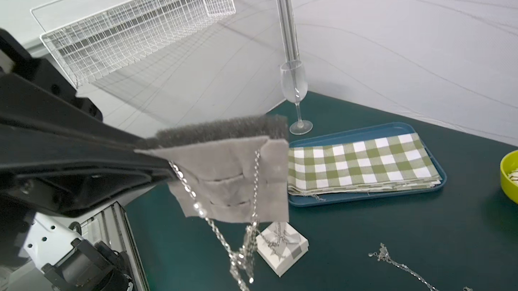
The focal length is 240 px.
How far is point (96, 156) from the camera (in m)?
0.103
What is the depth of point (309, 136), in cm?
70.5
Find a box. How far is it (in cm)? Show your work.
Location: (293, 248)
Endpoints: (265, 260), (295, 230)
Size in pixels = √((295 − 265)² + (260 − 230)²) = 42 px
Real size ≈ 7.3 cm
Distance from the camera = focal length × real size ÷ size in pixels = 240 × 7.3 ÷ 42 = 41.7 cm
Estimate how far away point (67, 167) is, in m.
0.101
